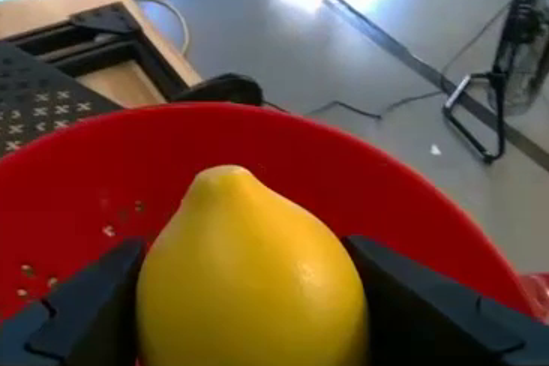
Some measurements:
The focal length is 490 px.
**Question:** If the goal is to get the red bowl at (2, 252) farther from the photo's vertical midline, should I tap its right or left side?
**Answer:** right

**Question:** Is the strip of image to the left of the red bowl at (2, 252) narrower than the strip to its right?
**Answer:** yes

